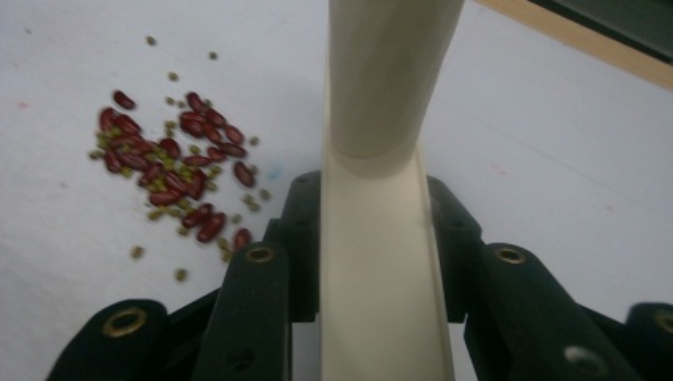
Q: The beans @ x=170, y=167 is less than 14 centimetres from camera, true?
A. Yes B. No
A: B
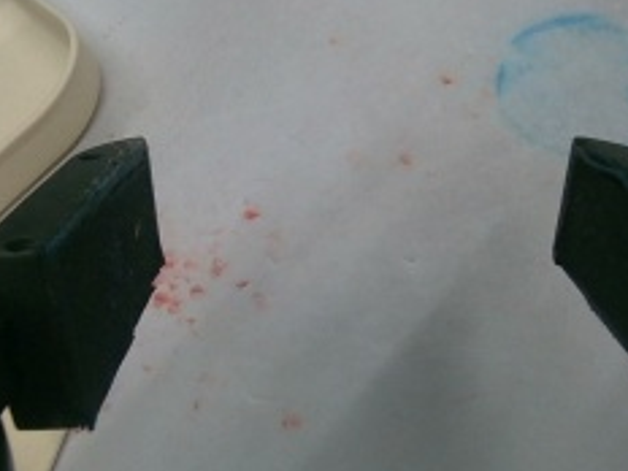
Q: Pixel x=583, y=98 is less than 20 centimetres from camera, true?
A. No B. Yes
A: B
